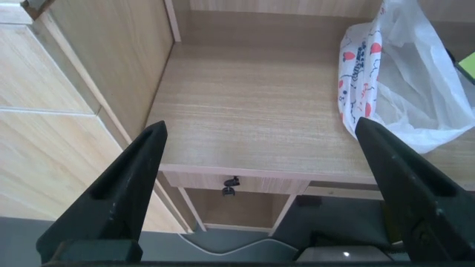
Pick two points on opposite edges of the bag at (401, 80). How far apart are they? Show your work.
Actual span ≈ 21.9 cm
Edge pixels: (342, 120), (446, 51)
Span in the image = √((446 − 342)² + (120 − 51)²) = 125 px
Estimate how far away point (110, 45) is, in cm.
32.4
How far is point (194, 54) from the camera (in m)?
0.547
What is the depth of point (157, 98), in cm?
47.3
